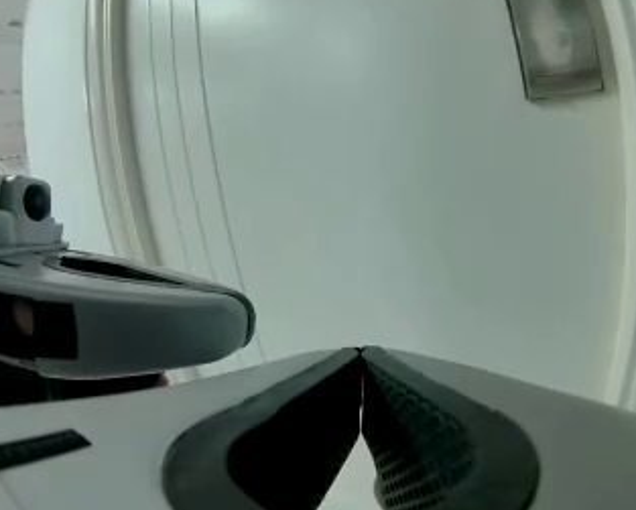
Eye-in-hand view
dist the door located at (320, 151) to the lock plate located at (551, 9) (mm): 283
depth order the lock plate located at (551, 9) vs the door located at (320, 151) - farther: door
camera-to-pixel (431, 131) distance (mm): 270
